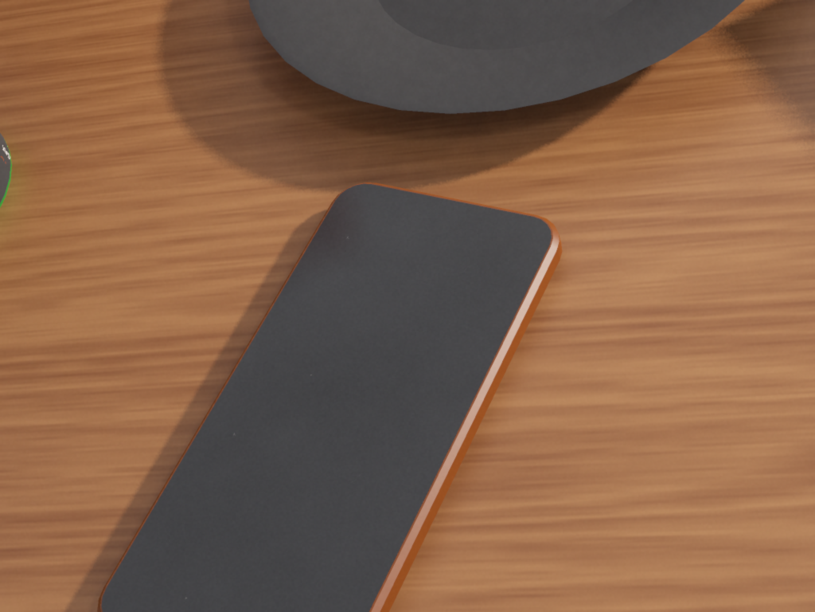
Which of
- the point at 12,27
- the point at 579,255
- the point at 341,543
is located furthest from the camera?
the point at 12,27

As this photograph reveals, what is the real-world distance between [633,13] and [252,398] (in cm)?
17.8

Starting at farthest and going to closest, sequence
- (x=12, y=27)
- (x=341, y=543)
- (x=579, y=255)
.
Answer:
1. (x=12, y=27)
2. (x=579, y=255)
3. (x=341, y=543)

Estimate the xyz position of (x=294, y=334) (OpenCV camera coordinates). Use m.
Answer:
(-0.033, 0.008, 0.424)

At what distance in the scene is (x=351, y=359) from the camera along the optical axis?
413mm

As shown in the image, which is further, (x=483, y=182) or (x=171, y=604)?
(x=483, y=182)

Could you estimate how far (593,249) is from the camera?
1.391 ft

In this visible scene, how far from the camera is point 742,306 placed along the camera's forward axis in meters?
0.40

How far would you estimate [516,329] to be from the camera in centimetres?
40.6

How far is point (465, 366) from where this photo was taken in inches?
15.78

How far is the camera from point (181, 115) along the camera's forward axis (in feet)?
1.66

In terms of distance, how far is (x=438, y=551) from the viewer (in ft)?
1.24

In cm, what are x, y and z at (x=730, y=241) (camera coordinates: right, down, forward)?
(9.3, -1.9, 41.3)

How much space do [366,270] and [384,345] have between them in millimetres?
29

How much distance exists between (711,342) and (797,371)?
0.03m

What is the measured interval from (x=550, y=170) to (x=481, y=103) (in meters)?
0.03

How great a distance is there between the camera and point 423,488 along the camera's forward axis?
38.1 centimetres

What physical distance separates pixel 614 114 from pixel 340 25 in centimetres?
10.5

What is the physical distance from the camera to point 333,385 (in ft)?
1.34

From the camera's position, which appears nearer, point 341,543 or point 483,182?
point 341,543

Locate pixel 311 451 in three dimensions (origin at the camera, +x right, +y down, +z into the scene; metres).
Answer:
(-0.026, 0.040, 0.397)
